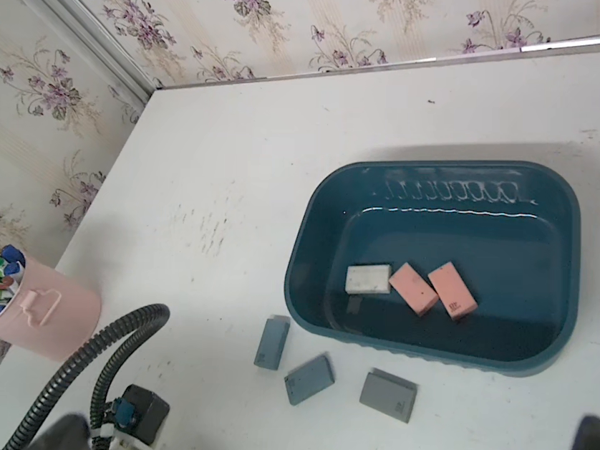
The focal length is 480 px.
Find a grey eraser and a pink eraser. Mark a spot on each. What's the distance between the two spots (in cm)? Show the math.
Grey eraser: at (390, 393), depth ≈ 41.1 cm
Pink eraser: at (447, 283), depth ≈ 43.7 cm
Gap in the image plane ≈ 9.9 cm
Depth gap = 43.7 - 41.1 = 2.6 cm
Distance = sqrt(gap in the image plane^2 + depth gap^2) = sqrt(9.9^2 + 2.6^2) = 10.2 cm
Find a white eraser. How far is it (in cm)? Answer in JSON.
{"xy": [366, 276], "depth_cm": 47.6}
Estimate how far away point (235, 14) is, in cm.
70.6
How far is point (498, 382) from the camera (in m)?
0.39
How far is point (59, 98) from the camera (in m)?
0.80
